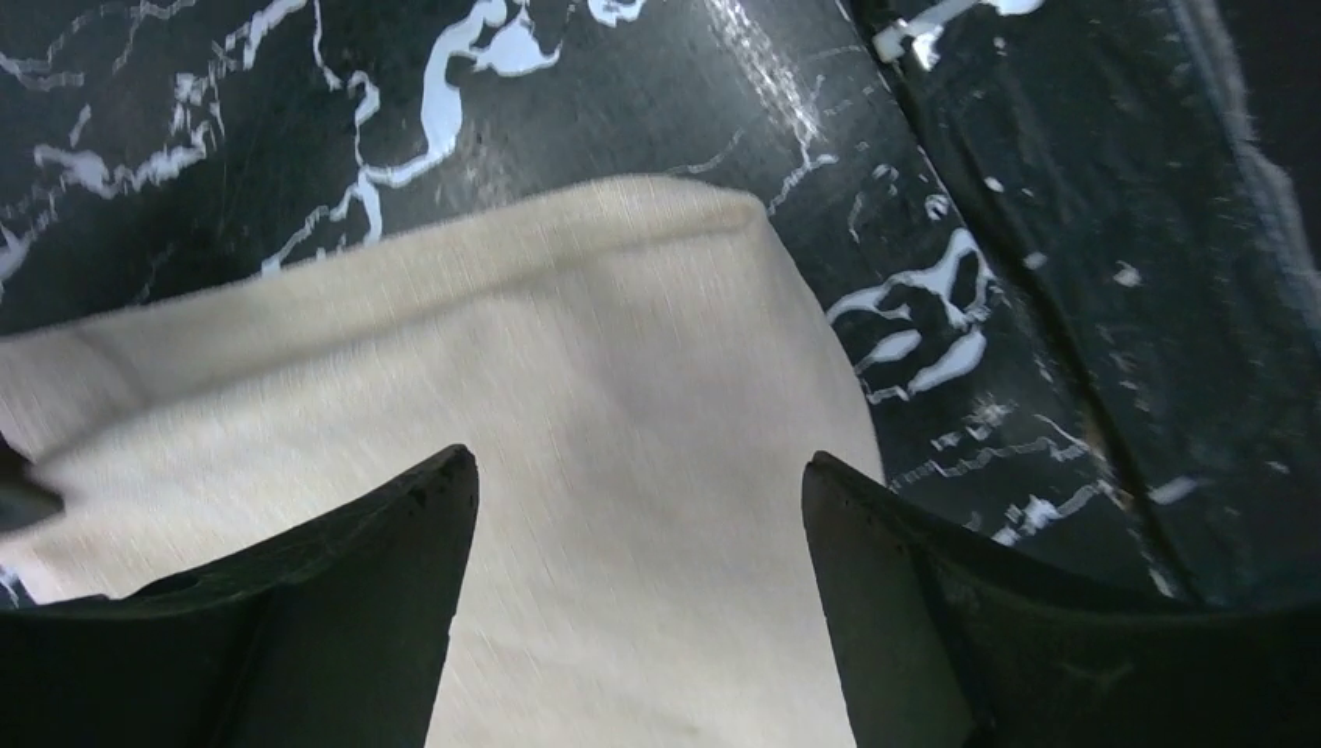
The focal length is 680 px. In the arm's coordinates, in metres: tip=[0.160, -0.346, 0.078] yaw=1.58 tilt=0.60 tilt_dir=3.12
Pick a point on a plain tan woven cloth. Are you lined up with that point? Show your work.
Plain tan woven cloth: at (584, 334)
Spot straight below the gripper: (636, 382)
Error right in the picture ~ -0.016 m
Error up in the picture ~ 0.015 m
Picture right, in the arm's axes = (cos(yaw), sin(yaw)) = (cos(1.58), sin(1.58)) = (-0.009, 1.000)
Picture up, in the arm's axes = (-sin(yaw), cos(yaw)) = (-1.000, -0.009)
Move = error right * picture right + error up * picture up = -0.016 * (-0.009, 1.000) + 0.015 * (-1.000, -0.009) = (-0.015, -0.016) m
Target = tip + move = (0.160, -0.346) + (-0.015, -0.016) = (0.145, -0.362) m
Distance to move = sqrt((-0.015)**2 + (-0.016)**2) = 0.022 m
Lined up (within 0.02 m)? 0.022 >= 0.02, so no
